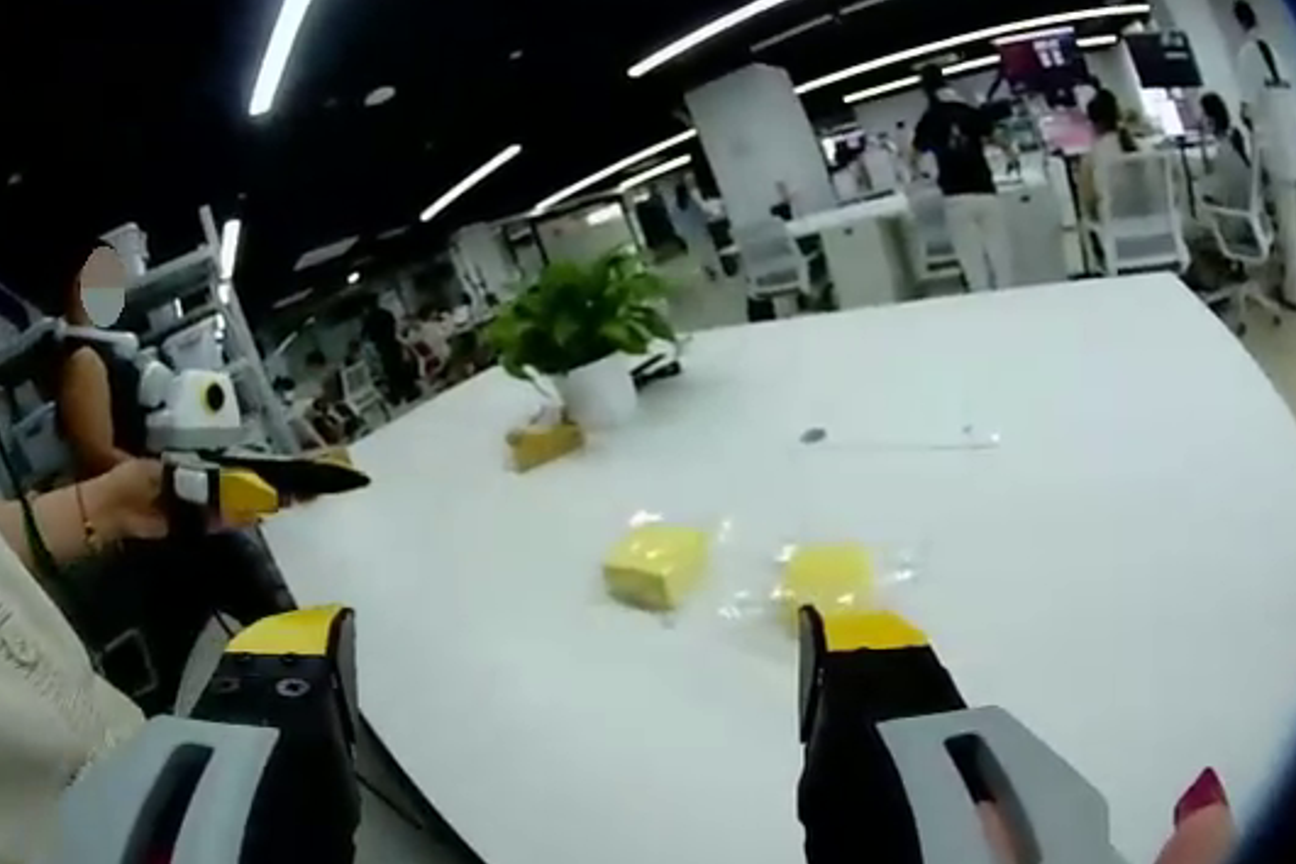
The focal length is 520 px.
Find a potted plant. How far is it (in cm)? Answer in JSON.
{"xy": [584, 316], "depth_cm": 91.5}
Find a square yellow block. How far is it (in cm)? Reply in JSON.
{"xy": [655, 565], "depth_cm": 45.5}
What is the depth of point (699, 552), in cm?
46.7
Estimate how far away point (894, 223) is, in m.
2.814
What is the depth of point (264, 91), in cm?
206.8
